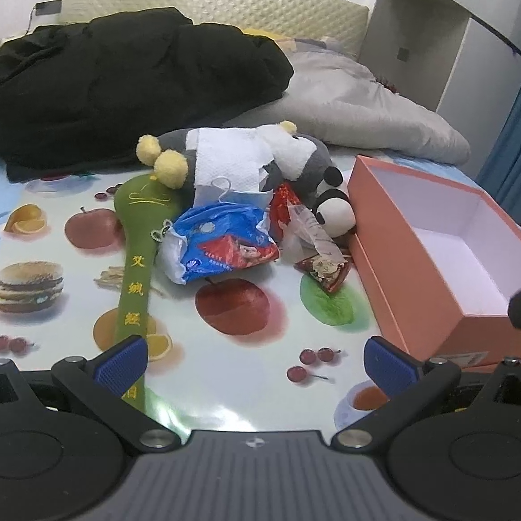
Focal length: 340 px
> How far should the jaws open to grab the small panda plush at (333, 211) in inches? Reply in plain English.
The small panda plush at (333, 211) is approximately 2.2 inches in width.
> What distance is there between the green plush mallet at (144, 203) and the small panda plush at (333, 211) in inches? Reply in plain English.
The small panda plush at (333, 211) lies at a distance from the green plush mallet at (144, 203) of about 10.4 inches.
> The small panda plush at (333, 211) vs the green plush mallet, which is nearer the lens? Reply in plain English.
Depth-wise, of the small panda plush at (333, 211) and the green plush mallet, the nearer is the green plush mallet.
